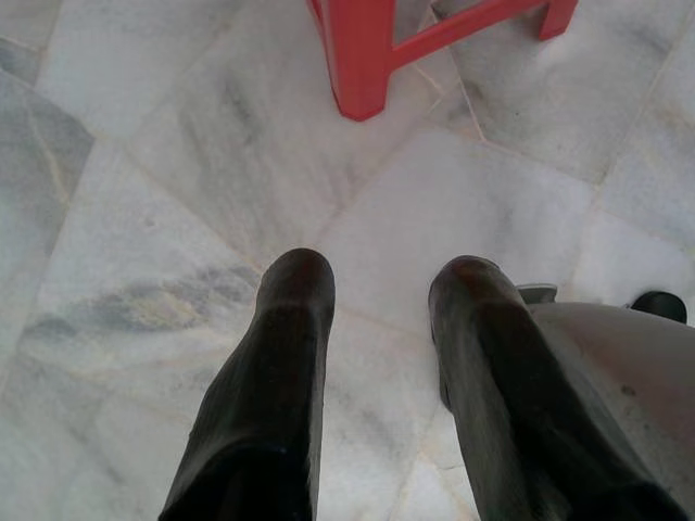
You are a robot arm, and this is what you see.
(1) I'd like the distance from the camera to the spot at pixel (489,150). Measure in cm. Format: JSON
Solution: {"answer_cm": 60.5}
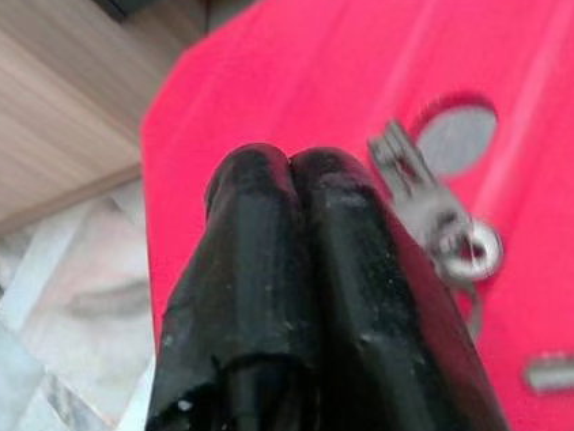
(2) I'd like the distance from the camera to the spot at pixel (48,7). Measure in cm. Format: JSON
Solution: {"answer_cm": 69.5}
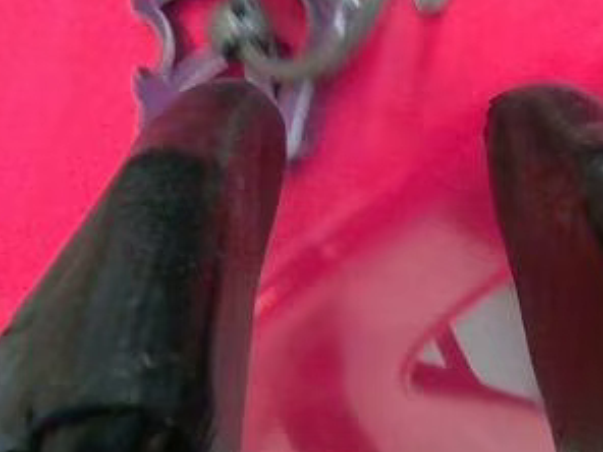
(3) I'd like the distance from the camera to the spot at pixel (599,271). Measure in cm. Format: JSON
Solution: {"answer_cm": 6.5}
